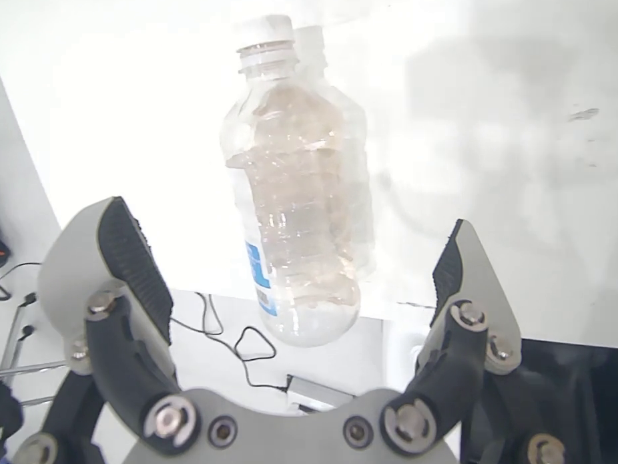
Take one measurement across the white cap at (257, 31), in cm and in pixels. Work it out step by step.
True span ≈ 2.7 cm
Opposite edges: (236, 35), (292, 26)
Span in the image = sqrt((292 - 236)^2 + (35 - 26)^2) = 57 px
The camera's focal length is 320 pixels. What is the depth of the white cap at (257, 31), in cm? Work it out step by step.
Depth = focal length * true span / span in the image = 320 * 2.7 / 57 = 15.2 cm
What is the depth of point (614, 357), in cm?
52.8
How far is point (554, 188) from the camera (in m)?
0.170
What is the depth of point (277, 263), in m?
0.177
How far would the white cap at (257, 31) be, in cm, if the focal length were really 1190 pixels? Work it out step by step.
Depth = focal length * true span / span in the image = 1190 * 2.7 / 57 = 56.4 cm
